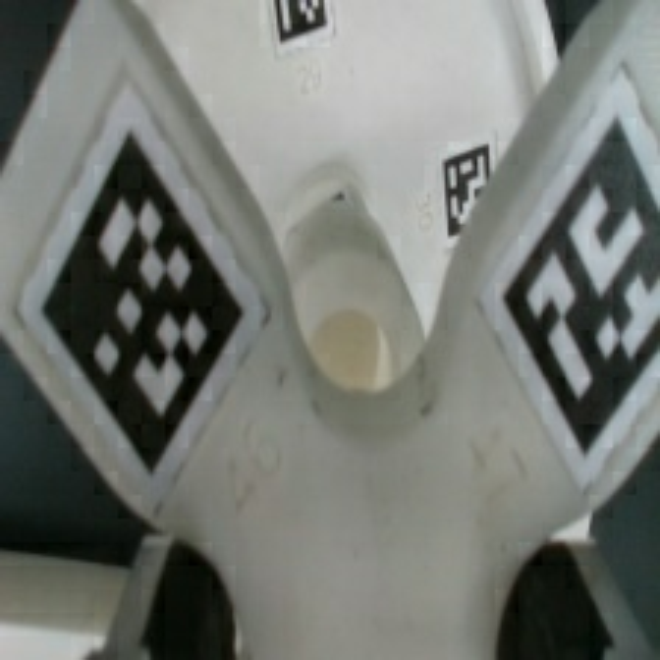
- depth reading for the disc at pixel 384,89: 7.8 in
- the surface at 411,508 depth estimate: 2.8 in
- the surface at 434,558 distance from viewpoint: 2.9 in
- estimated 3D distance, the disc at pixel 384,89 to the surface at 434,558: 5.7 in
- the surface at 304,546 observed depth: 2.9 in
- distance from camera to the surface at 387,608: 3.0 in
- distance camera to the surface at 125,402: 2.6 in
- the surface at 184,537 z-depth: 2.9 in
